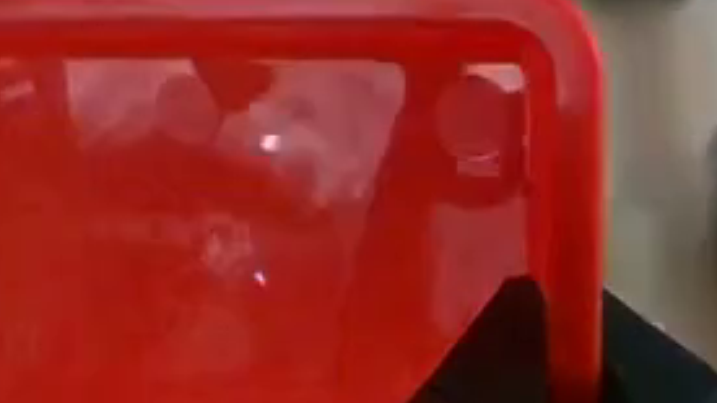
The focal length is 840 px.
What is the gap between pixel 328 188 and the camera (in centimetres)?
18.8

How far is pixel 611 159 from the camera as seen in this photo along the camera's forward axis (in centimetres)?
44.7

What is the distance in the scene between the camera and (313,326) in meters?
0.195

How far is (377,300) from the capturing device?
0.189 meters

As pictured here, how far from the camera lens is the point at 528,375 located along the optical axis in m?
0.075

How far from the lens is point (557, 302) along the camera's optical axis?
81 mm

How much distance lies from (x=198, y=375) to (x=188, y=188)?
4.4 cm

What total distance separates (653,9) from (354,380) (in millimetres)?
427

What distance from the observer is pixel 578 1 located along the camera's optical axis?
0.541m

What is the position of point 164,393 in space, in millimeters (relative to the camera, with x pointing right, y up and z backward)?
(-45, -45, -210)

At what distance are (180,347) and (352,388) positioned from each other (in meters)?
0.043

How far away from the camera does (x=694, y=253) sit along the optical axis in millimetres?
405

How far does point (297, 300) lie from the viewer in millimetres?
196

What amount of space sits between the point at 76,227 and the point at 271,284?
0.162 ft

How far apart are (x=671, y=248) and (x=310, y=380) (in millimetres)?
269

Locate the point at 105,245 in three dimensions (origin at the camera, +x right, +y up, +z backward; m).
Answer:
(-0.058, -0.010, -0.208)

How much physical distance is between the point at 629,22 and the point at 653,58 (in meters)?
0.037

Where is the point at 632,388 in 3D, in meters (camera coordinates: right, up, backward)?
(0.024, -0.016, -0.071)
